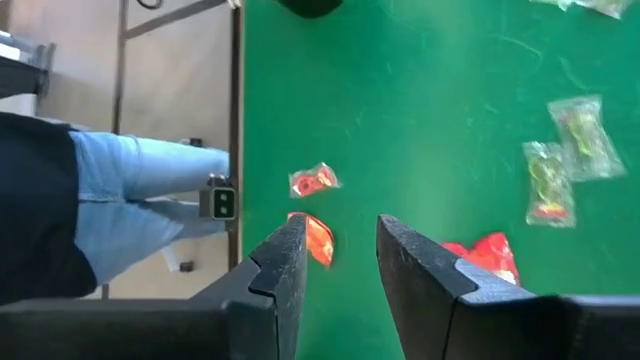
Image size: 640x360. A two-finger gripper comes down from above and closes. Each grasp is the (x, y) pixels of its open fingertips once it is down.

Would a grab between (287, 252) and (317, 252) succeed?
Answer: No

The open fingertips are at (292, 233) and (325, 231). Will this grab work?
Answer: No

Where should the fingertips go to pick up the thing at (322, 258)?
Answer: [[308, 240], [343, 242]]

